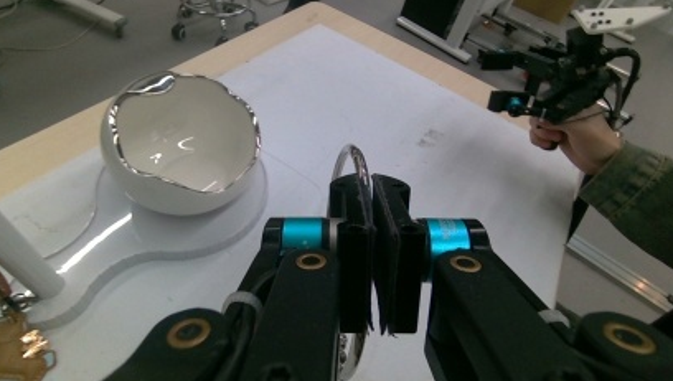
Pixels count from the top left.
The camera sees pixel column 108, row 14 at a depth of 1506 millimeters.
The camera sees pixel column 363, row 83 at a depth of 568 millimeters.
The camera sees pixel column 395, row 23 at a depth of 2128 millimeters.
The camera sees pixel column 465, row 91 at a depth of 639 millimeters.
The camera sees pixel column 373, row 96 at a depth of 550 millimeters.
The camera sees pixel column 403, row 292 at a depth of 83 millimeters.
